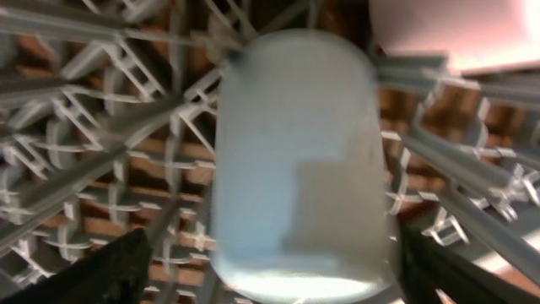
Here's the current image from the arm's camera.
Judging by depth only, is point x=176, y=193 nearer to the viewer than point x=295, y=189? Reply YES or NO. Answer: NO
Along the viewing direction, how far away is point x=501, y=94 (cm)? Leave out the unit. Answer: 15.9
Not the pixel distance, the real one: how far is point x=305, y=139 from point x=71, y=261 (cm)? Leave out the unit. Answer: 21.7
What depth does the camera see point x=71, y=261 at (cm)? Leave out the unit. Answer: 20.5
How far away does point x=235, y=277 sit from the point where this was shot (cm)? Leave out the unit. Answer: 8.1
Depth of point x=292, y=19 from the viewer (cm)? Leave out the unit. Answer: 15.9
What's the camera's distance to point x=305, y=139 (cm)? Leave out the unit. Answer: 8.9
